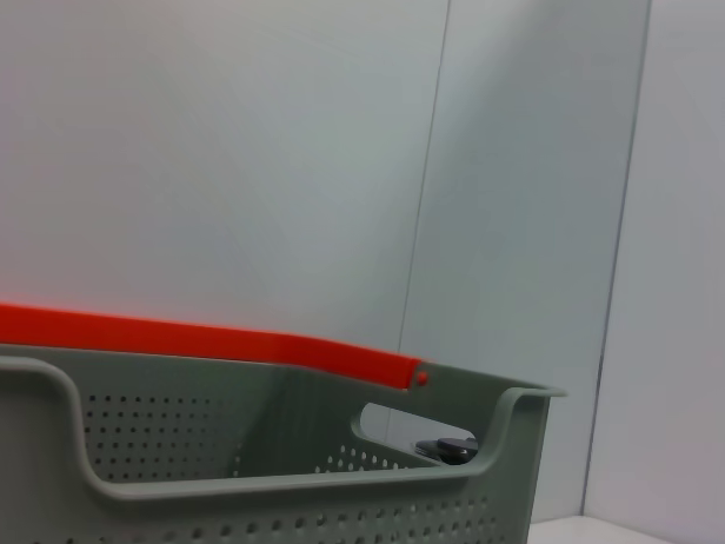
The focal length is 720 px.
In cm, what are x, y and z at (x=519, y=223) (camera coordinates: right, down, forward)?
(17.0, -5.3, 78.1)

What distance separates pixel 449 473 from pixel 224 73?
344 millimetres

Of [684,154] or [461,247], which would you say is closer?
[461,247]

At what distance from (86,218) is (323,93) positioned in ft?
0.716

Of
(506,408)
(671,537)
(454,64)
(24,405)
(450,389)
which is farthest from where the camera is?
(671,537)

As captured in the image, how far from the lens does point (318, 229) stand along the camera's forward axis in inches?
23.36

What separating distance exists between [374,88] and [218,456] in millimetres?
330

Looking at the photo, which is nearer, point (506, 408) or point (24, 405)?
point (24, 405)

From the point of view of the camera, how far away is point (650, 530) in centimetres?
87.4

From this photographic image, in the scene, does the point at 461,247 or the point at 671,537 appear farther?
the point at 671,537

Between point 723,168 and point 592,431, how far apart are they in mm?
360

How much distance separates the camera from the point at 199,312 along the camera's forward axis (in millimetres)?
526

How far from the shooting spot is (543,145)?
2.615 feet

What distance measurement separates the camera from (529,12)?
2.485 feet

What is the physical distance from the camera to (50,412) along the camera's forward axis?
20.2 cm

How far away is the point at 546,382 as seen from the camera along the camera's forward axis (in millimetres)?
846

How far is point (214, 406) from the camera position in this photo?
516 mm

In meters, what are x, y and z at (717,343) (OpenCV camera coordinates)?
(0.415, 0.084, 0.849)

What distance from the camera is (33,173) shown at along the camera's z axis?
1.446 ft

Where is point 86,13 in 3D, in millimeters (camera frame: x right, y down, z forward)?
(-173, -162, 454)

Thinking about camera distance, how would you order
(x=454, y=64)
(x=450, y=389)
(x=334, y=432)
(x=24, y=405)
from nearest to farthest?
(x=24, y=405) < (x=450, y=389) < (x=334, y=432) < (x=454, y=64)

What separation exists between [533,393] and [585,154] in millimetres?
572

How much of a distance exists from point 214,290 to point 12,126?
6.84 inches
